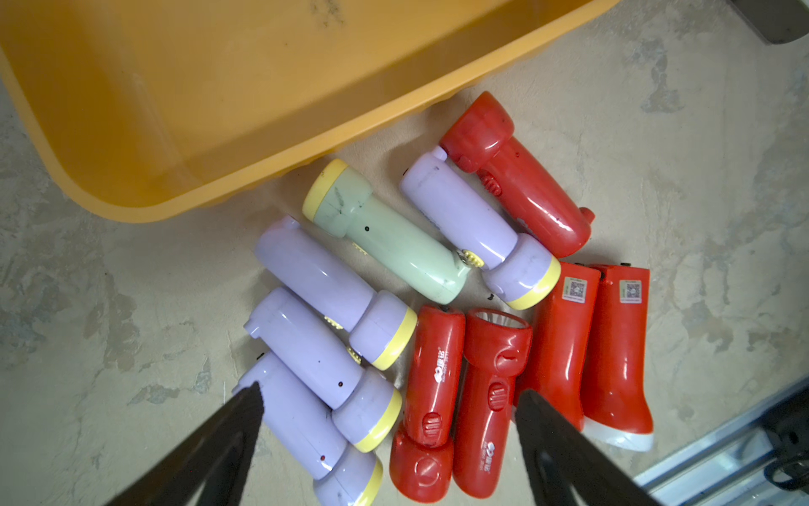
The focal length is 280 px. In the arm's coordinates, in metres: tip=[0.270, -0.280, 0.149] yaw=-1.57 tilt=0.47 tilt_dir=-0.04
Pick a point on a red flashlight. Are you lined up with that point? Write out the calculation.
Red flashlight: pixel (478, 143)
Going straight down, the gripper lands at: (390, 328)
Error right in the picture ≈ 0.059 m
Error up in the picture ≈ 0.114 m
Picture right, in the arm's axes = (cos(yaw), sin(yaw)) = (cos(-1.57), sin(-1.57)) = (0.001, -1.000)
Picture up, in the arm's axes = (-sin(yaw), cos(yaw)) = (1.000, 0.001)
Move = error right * picture right + error up * picture up = 0.059 * (0.001, -1.000) + 0.114 * (1.000, 0.001) = (0.114, -0.059) m
Target = tip + move = (0.270, -0.280) + (0.114, -0.059) = (0.384, -0.339) m
Distance to move = sqrt(0.114^2 + (-0.059)^2) = 0.128 m
Lined up (within 0.02 m)? 0.128 >= 0.02, so no
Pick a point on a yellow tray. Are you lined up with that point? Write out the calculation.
Yellow tray: pixel (175, 100)
Going straight down, the gripper lands at: (390, 328)
Error right in the picture ≈ -0.160 m
Error up in the picture ≈ 0.154 m
Picture right, in the arm's axes = (cos(yaw), sin(yaw)) = (cos(-1.57), sin(-1.57)) = (0.001, -1.000)
Picture up, in the arm's axes = (-sin(yaw), cos(yaw)) = (1.000, 0.001)
Move = error right * picture right + error up * picture up = -0.160 * (0.001, -1.000) + 0.154 * (1.000, 0.001) = (0.154, 0.160) m
Target = tip + move = (0.270, -0.280) + (0.154, 0.160) = (0.424, -0.120) m
Distance to move = sqrt(0.154^2 + 0.160^2) = 0.222 m
Lined up (within 0.02 m)? 0.222 >= 0.02, so no
